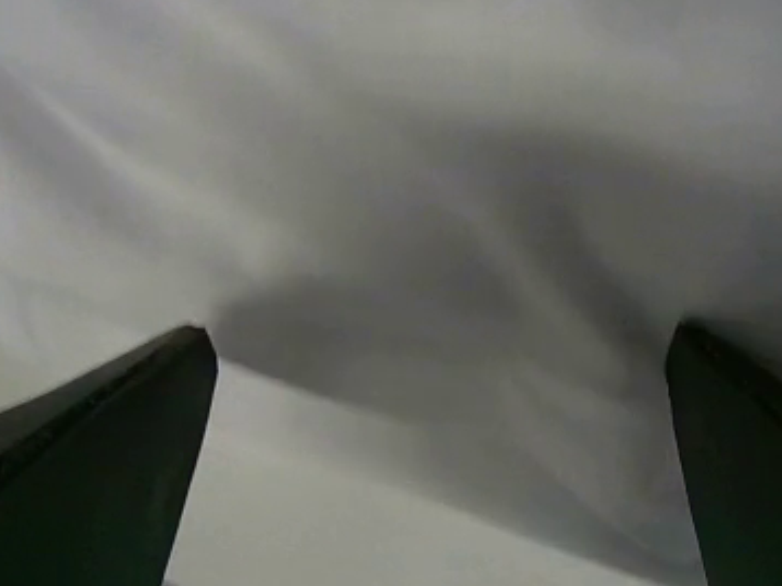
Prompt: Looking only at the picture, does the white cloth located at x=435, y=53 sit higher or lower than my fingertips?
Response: higher

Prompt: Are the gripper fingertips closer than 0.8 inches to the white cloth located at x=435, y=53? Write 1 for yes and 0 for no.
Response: 0

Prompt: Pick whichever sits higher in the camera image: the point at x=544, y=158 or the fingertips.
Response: the point at x=544, y=158

